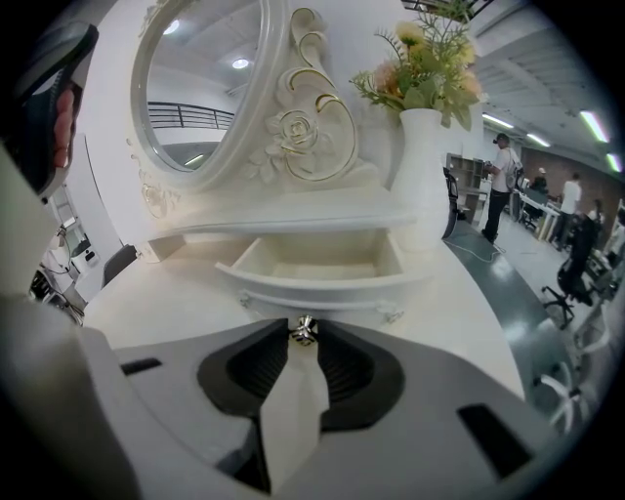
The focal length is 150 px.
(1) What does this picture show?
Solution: A gripper holds a small shiny knob in front of an open drawer on an ornate white vanity table, with people in a large workspace behind.
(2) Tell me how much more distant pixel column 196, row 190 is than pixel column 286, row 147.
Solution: 8.7 cm.
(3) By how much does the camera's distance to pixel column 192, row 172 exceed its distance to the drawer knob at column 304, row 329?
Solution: 17.5 cm.
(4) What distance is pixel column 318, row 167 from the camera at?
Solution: 22.5 cm.
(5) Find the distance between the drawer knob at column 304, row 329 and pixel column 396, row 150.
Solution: 27.2 cm.
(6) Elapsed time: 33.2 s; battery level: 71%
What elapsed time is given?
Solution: The elapsed time is 33.2 s.
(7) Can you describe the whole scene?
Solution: A white vanity with an oval mirror, carved rose decoration and a small open drawer fills the middle of the view, with a white vase of flowers on its right. Grey and black gripper jaws reach in from the bottom towards a shiny knob. In the background on the right, several people stand or sit in a bright room with desks and office chairs.
